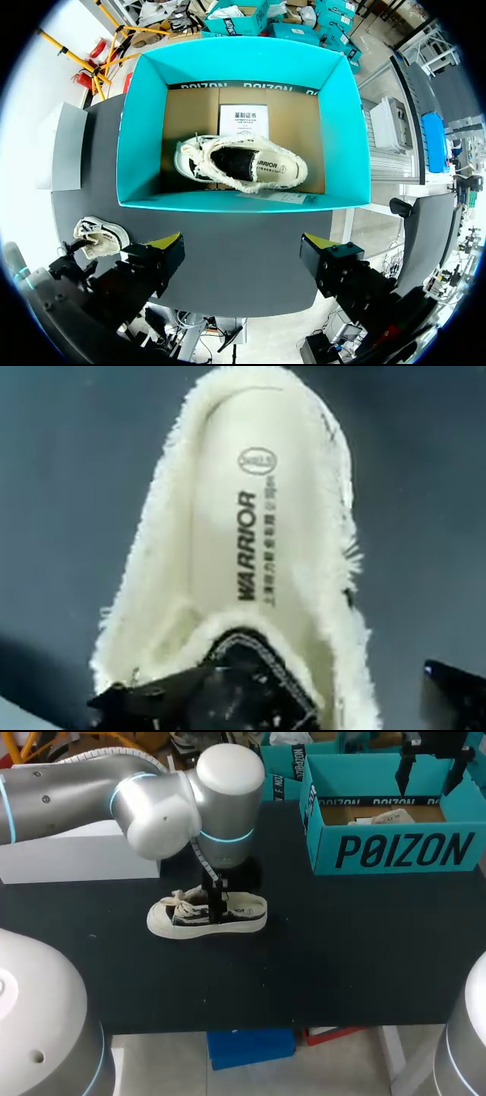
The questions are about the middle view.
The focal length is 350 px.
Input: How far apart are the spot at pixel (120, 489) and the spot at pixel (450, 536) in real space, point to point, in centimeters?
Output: 18.8
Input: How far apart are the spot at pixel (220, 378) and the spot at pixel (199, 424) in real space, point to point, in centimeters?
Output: 1.9
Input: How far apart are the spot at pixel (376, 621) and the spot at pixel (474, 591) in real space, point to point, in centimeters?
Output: 5.4
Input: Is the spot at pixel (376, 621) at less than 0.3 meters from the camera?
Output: Yes.
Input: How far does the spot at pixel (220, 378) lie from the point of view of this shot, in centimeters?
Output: 12.2
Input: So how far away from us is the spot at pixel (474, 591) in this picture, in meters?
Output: 0.147
